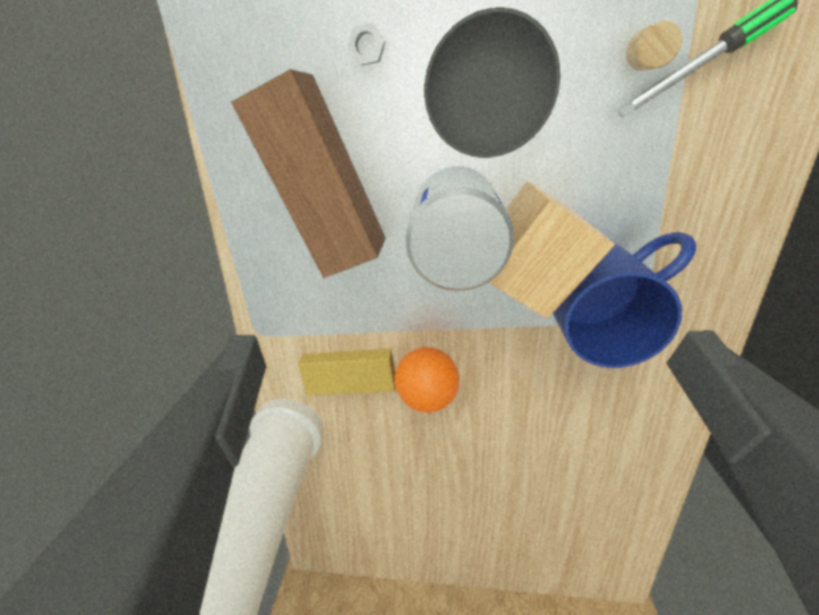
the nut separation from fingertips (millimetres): 305
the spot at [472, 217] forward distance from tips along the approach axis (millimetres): 165
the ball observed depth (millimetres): 387
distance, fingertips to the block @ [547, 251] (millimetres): 216
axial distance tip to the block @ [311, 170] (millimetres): 235
